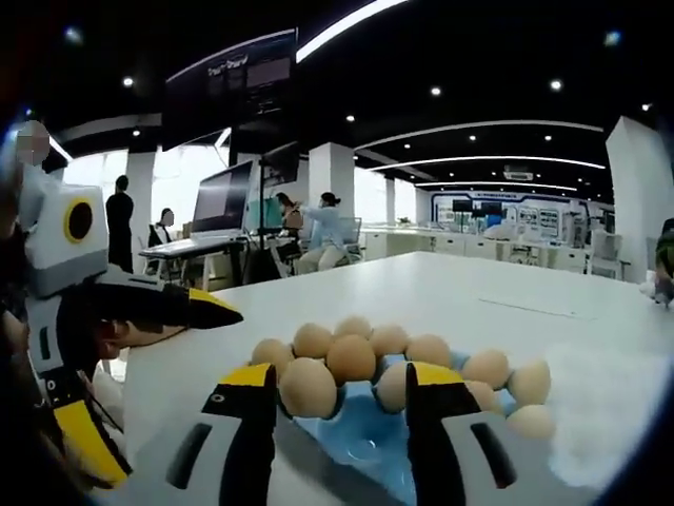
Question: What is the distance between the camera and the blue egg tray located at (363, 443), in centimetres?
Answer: Its depth is about 10.5 cm.

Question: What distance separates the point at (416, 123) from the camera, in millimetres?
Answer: Somewhere near 3402 mm.

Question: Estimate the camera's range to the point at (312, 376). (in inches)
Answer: Close to 5.3 in.

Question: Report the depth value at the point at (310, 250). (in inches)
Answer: About 111.2 in from the camera.

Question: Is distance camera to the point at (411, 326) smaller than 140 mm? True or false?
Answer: false

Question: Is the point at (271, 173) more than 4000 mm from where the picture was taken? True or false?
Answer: false

